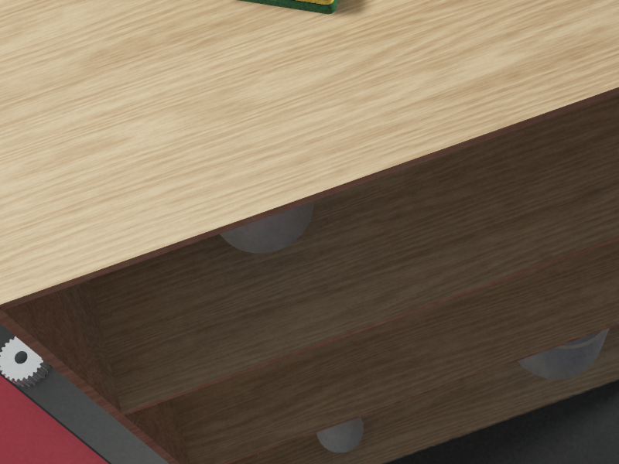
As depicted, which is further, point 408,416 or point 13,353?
point 13,353

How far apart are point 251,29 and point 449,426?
53.5 cm

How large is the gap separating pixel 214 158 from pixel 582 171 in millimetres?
267

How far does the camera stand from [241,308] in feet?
1.96

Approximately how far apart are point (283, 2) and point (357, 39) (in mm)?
40

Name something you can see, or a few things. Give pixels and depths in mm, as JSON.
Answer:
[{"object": "gear", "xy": [19, 368], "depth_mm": 964}]

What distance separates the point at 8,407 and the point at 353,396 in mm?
1312

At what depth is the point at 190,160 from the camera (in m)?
0.44

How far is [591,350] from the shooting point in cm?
85.0

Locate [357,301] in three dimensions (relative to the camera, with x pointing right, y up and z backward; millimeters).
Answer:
(29, -41, -588)

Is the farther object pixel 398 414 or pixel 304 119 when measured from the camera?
pixel 398 414

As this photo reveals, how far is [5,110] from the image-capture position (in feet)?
1.52

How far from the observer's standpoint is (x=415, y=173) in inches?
24.38

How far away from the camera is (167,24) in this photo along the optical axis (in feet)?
1.55

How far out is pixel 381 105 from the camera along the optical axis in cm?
43.8

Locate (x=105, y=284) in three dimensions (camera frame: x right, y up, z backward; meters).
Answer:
(-0.127, -0.032, -0.615)

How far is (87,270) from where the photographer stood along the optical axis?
42.3 centimetres

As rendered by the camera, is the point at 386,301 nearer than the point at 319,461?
Yes
